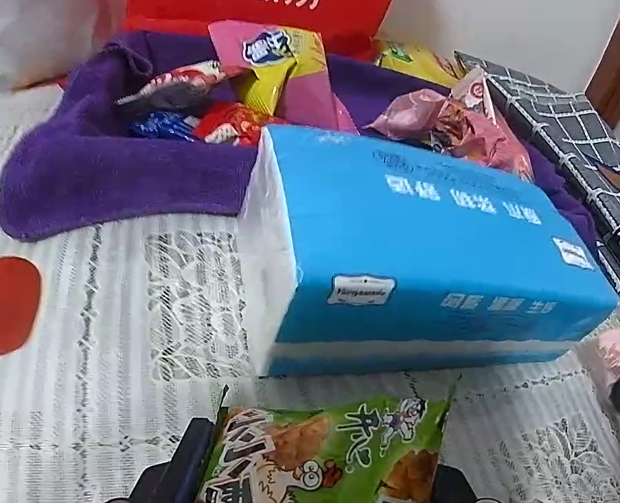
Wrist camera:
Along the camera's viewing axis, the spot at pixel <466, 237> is 13.8 cm out.
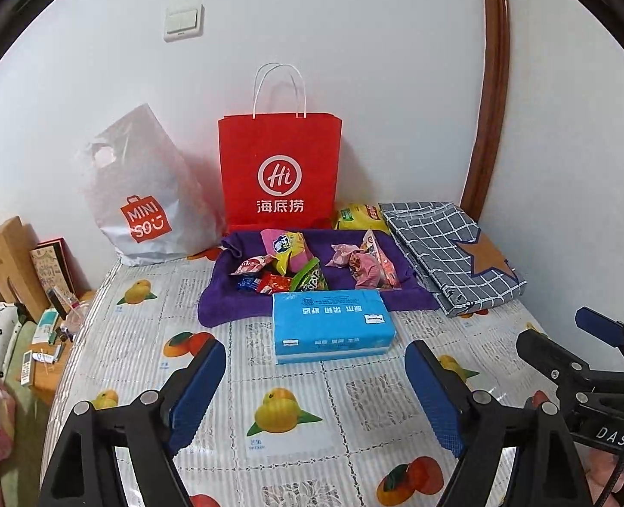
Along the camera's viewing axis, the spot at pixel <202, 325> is 37.3 cm out.
